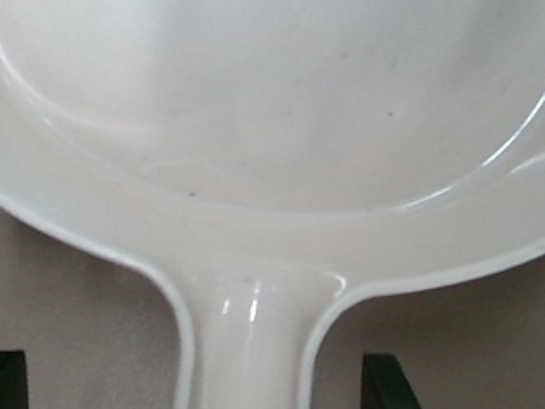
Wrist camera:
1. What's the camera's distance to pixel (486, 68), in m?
0.214
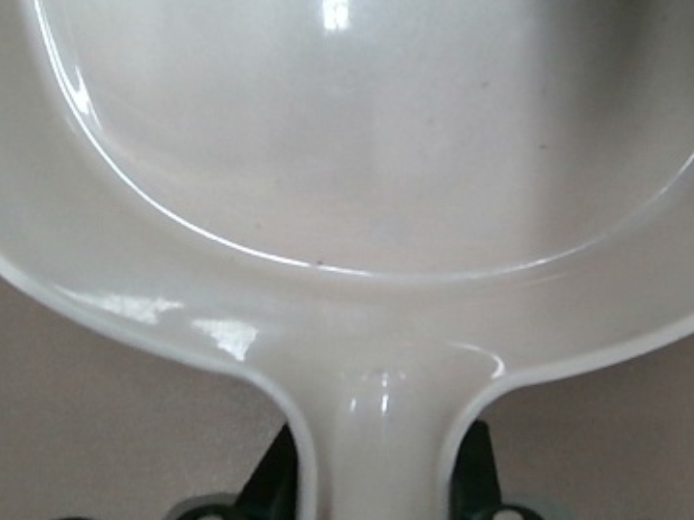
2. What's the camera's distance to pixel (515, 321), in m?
0.166
